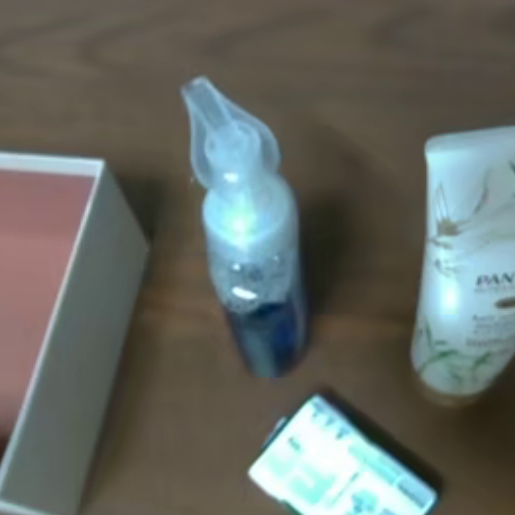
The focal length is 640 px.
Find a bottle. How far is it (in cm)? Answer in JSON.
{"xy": [250, 203], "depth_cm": 27.6}
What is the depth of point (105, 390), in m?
0.392
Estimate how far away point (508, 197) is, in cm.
21.1
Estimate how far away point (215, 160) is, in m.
0.258
